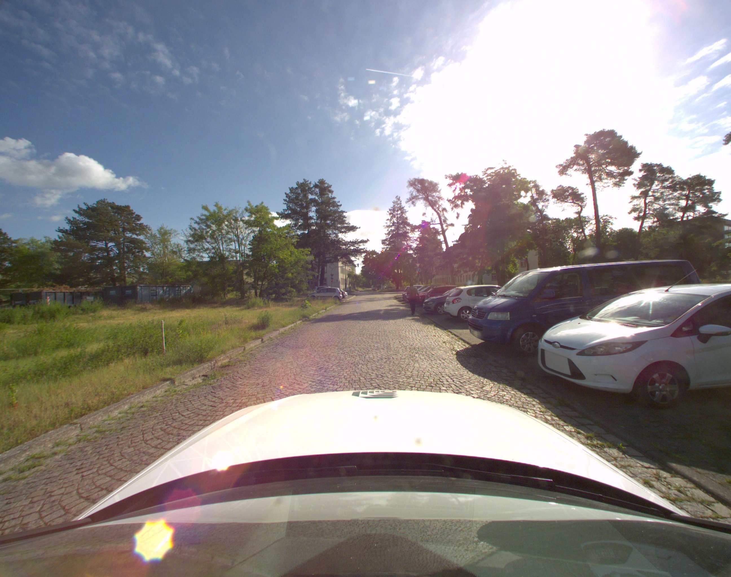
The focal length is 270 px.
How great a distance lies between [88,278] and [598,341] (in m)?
64.5

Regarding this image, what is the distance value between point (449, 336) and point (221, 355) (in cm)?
635

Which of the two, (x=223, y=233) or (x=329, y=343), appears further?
(x=223, y=233)

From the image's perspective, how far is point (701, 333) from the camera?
3448 mm

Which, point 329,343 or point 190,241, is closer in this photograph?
point 329,343

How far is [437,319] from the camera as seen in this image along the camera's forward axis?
12190mm

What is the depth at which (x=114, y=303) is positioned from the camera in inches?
701

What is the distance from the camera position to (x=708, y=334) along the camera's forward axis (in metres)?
3.49

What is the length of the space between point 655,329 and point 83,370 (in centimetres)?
888

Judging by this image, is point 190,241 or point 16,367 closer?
point 16,367

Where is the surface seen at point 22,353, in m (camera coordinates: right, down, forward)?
(-8.30, 1.57, 6.53)

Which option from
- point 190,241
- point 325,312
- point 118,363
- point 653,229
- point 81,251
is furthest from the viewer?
point 653,229

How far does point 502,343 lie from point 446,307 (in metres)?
6.00

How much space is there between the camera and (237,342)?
7344 mm

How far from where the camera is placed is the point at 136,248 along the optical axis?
50448 mm

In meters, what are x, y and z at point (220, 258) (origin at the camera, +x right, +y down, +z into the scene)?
(-13.70, -2.53, 24.91)

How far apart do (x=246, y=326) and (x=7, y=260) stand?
8244 centimetres

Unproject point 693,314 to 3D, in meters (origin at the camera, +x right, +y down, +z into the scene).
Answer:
(5.19, 0.44, 4.40)

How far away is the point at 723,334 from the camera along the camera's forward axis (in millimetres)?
3491

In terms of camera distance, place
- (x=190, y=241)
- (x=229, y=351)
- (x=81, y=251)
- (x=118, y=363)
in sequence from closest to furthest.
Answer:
(x=118, y=363), (x=229, y=351), (x=190, y=241), (x=81, y=251)

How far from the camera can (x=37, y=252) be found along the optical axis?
50489mm

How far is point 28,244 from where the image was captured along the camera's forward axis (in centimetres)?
5232

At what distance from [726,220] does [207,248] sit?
67.3 m
